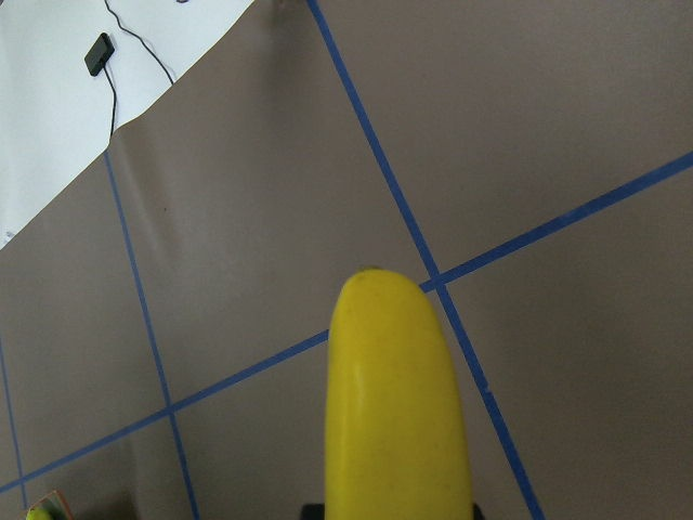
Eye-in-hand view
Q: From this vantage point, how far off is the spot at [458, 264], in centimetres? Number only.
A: 45.1
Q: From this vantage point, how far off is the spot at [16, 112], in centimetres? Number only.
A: 112.7
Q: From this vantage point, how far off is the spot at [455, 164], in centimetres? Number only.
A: 45.8
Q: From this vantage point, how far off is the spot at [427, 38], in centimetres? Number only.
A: 48.1
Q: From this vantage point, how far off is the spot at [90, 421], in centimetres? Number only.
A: 73.3
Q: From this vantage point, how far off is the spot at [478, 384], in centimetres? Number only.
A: 43.5
